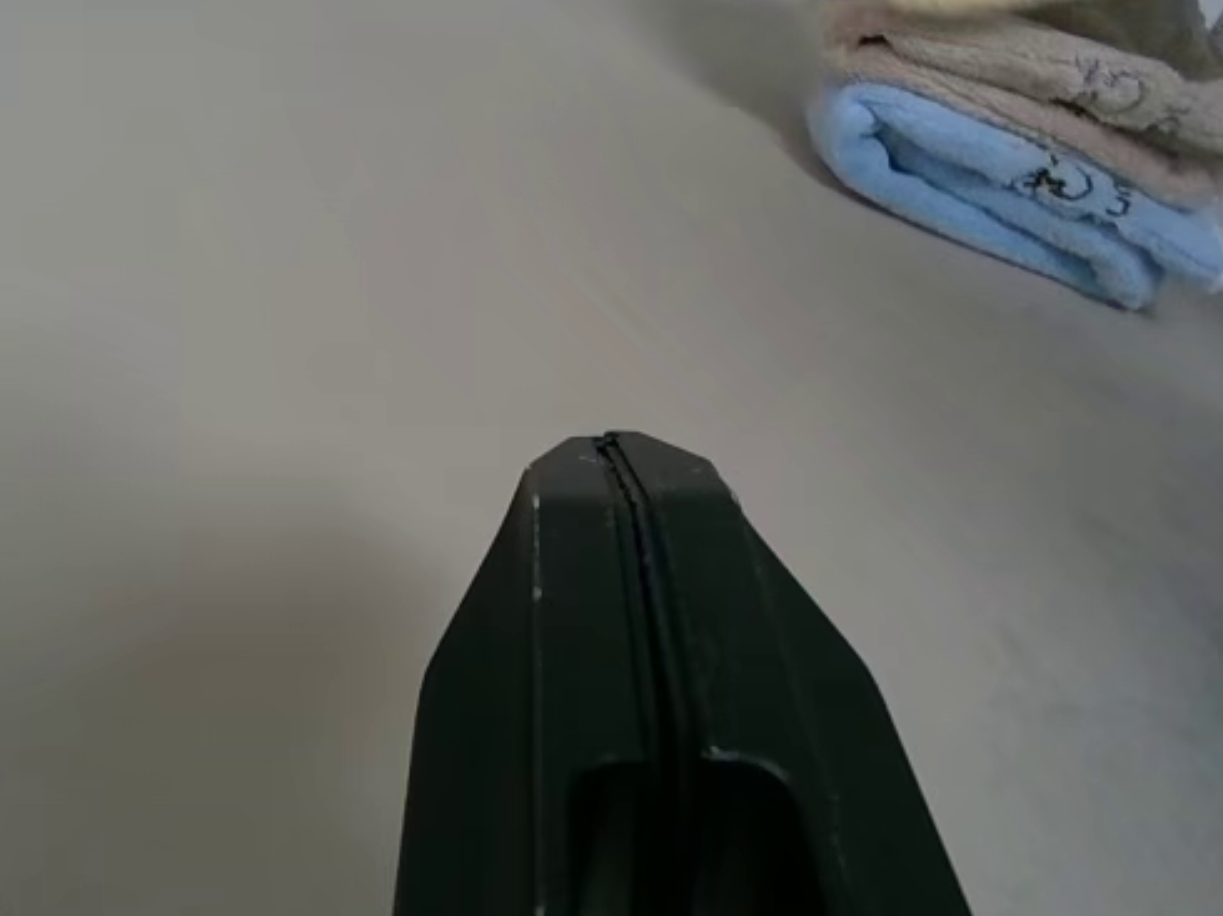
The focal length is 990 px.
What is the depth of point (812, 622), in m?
0.067
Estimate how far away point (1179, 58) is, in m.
0.346
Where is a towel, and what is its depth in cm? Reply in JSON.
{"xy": [967, 180], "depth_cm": 36.4}
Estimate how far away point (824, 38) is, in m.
0.373
